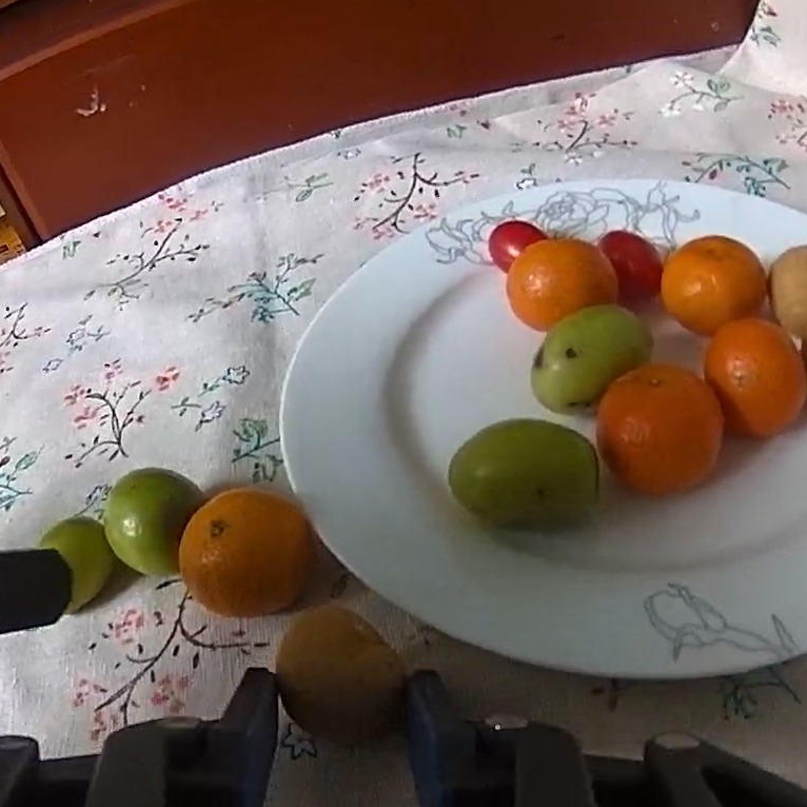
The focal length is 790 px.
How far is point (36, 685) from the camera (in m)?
0.209
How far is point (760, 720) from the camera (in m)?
0.147
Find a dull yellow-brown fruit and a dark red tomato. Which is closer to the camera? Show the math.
Dull yellow-brown fruit: at (337, 672), depth ≈ 13.9 cm
Dark red tomato: at (636, 263), depth ≈ 22.3 cm
Depths: 13.9 < 22.3
Closer: dull yellow-brown fruit
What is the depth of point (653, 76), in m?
0.327
